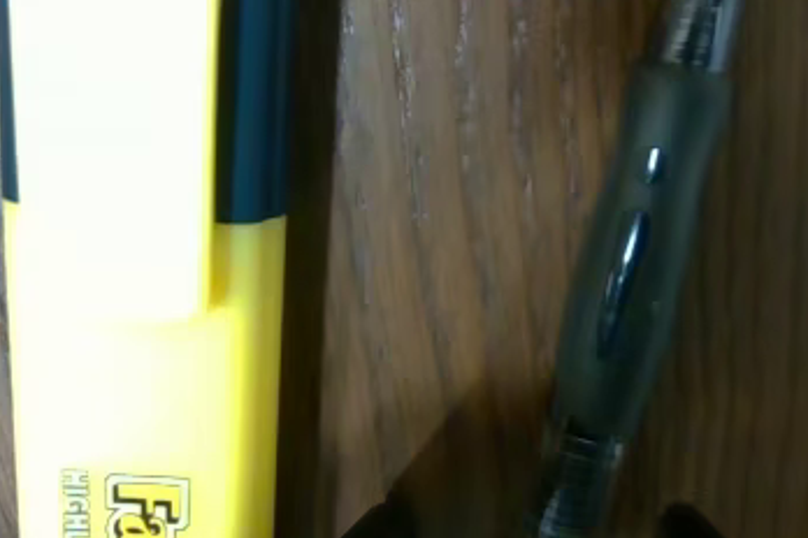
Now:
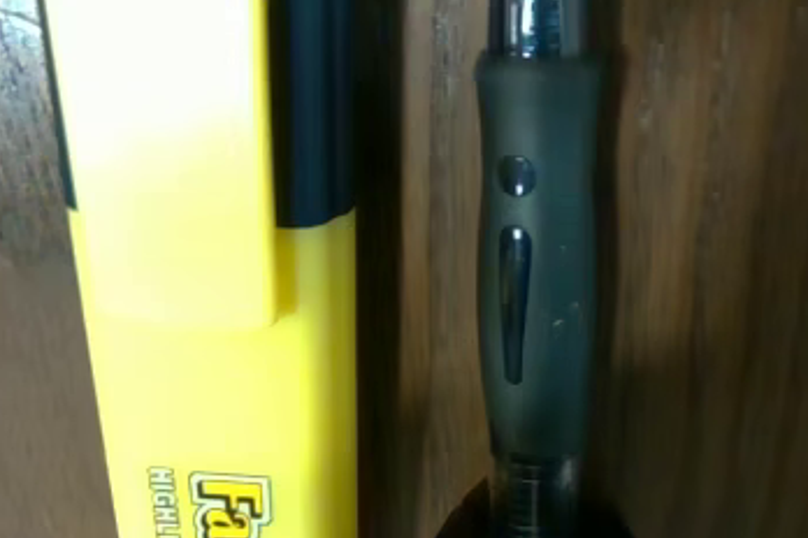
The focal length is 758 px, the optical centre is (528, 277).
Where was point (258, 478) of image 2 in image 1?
moved
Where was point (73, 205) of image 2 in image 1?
moved
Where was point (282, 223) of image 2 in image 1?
moved
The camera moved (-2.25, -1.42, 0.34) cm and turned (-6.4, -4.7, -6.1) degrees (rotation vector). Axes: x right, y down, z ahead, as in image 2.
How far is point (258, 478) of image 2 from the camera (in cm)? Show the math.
In image 1: it moved, so can't triangulate
Depth by eye: about 7.2 cm
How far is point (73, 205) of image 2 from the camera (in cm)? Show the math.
In image 1: it moved, so can't triangulate
Depth by eye: about 6.1 cm
